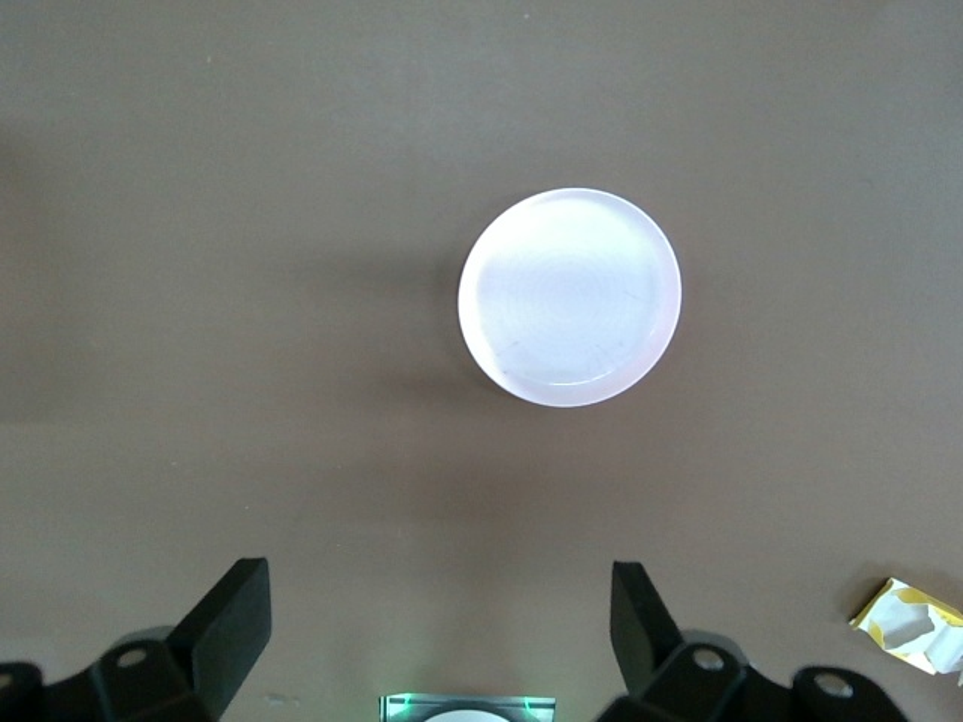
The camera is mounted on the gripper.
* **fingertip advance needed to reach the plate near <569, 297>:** 34.3 centimetres.
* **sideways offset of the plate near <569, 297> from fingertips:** 8.6 centimetres to the right.
